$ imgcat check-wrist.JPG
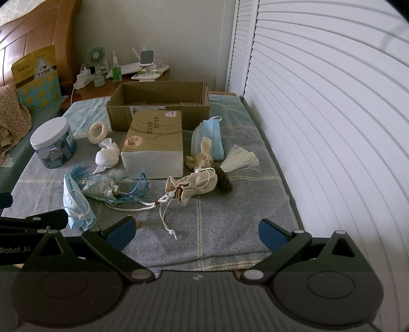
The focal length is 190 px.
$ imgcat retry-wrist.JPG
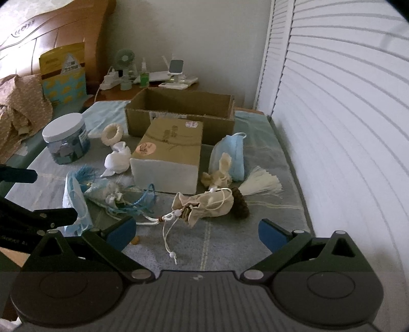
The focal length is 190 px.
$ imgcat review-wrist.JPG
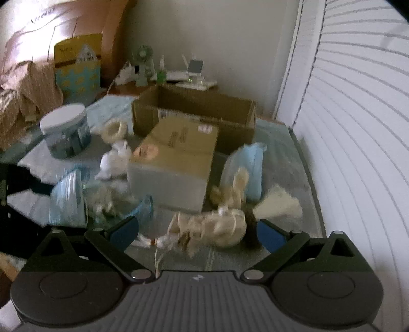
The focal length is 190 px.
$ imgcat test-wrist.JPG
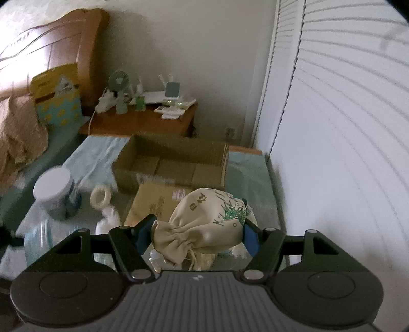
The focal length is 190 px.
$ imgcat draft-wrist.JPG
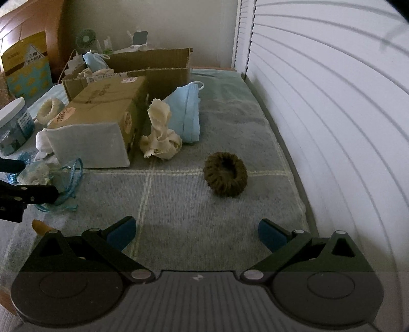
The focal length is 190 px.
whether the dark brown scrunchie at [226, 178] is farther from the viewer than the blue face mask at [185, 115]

No

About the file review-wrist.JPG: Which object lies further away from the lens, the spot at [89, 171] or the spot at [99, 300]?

The spot at [89, 171]

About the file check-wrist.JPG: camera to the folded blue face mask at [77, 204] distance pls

226 mm

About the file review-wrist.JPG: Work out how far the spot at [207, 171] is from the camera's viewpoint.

206 mm

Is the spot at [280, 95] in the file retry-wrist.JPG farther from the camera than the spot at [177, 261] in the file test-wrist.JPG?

Yes

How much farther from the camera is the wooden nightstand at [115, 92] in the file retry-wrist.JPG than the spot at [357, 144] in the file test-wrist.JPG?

622 mm

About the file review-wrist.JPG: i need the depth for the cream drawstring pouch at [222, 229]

167 mm

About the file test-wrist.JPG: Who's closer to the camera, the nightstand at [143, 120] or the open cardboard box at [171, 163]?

The open cardboard box

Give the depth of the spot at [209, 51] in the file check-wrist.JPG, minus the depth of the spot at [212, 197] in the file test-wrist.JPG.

750 mm

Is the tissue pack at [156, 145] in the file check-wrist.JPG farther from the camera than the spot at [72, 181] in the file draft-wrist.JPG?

Yes

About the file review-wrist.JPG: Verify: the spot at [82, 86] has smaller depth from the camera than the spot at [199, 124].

No

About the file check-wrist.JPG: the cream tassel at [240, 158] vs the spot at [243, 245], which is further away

The cream tassel at [240, 158]

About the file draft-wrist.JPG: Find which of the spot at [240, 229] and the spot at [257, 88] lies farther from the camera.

The spot at [257, 88]

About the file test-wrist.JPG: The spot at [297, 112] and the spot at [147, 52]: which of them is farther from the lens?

The spot at [147, 52]

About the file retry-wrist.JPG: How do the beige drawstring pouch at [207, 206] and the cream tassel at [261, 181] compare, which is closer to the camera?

The beige drawstring pouch

